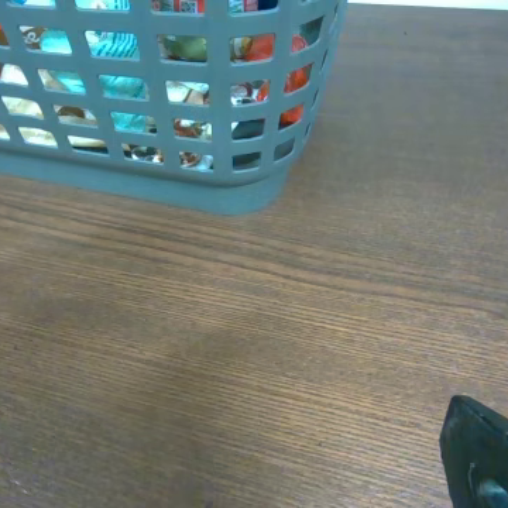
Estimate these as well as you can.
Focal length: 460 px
offset from gripper axis to the basket near column 105, row 96 ... 5.8 cm to the left; 4.5 cm up
